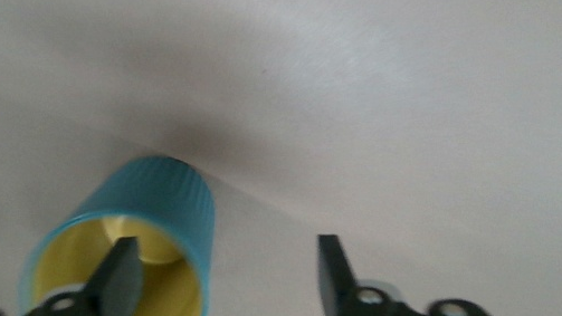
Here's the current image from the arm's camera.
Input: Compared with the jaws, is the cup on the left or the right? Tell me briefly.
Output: Hmm, left.
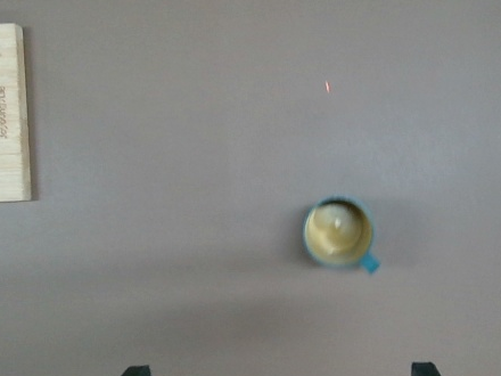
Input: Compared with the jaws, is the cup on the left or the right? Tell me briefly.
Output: Hmm, right.
